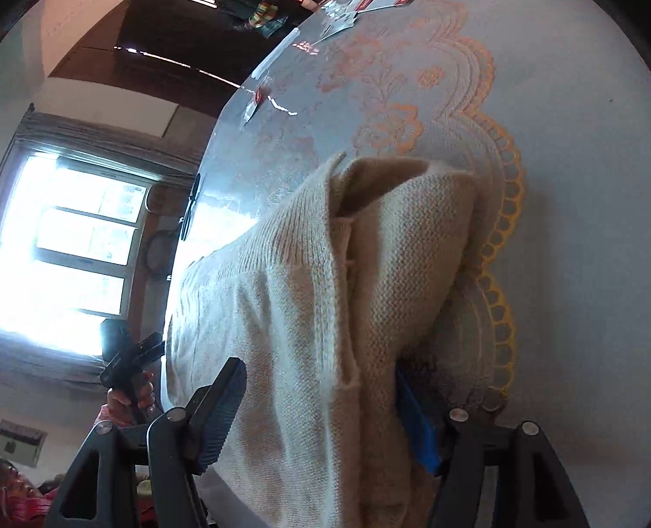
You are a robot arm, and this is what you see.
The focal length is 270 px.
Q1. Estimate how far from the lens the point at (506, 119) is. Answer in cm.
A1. The range from the camera to the point at (506, 119) is 8.5 centimetres.

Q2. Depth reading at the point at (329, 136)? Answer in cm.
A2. The range from the camera to the point at (329, 136) is 18.1 centimetres.

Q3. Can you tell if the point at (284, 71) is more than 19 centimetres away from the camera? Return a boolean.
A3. true

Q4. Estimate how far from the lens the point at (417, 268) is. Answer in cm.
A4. From where the picture was taken, the point at (417, 268) is about 8.8 centimetres away.

